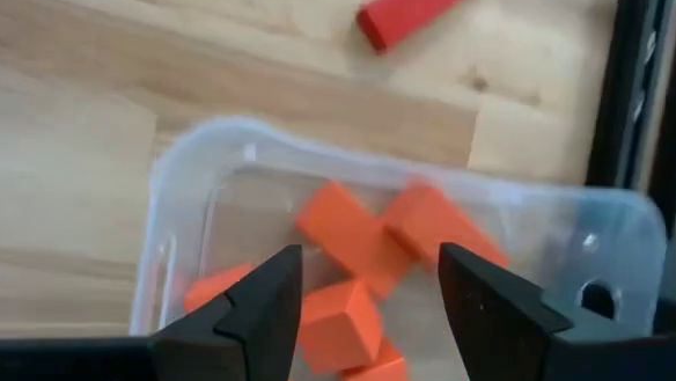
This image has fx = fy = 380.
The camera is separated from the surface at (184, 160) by 18.3 cm.
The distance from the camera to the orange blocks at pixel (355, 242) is 18.4 cm.
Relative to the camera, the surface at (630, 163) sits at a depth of 23.3 cm.
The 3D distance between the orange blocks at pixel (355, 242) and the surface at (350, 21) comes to 11.7 cm.
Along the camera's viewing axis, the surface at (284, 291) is 8.3 cm out.
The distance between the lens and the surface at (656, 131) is 24.3 cm.
